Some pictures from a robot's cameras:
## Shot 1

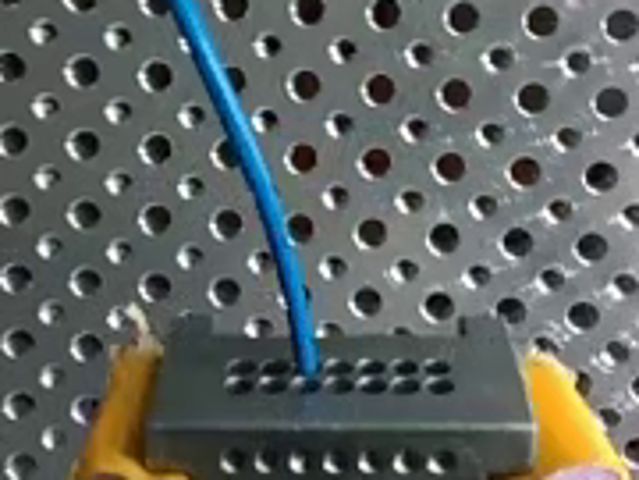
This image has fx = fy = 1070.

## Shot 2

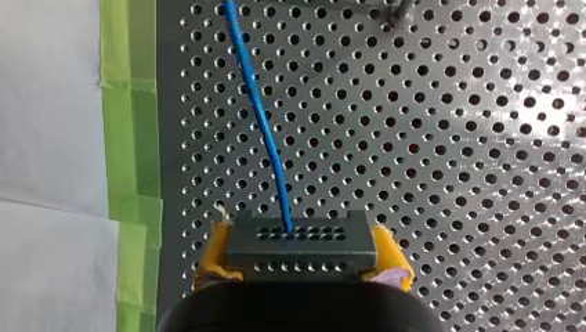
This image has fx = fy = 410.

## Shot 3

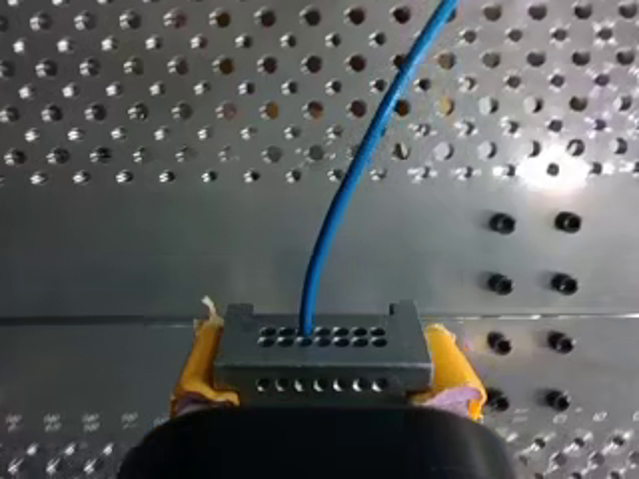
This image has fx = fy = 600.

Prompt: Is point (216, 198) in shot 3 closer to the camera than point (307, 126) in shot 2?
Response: Yes.

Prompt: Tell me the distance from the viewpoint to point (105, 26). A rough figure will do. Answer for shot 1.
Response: 28 cm.

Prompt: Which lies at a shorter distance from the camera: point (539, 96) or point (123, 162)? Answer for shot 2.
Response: Point (539, 96).

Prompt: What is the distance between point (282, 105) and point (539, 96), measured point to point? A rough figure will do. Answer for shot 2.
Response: 19 cm.

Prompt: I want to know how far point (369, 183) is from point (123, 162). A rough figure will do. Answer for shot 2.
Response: 22 cm.

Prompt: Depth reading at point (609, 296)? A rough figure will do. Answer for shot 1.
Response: 29 cm.

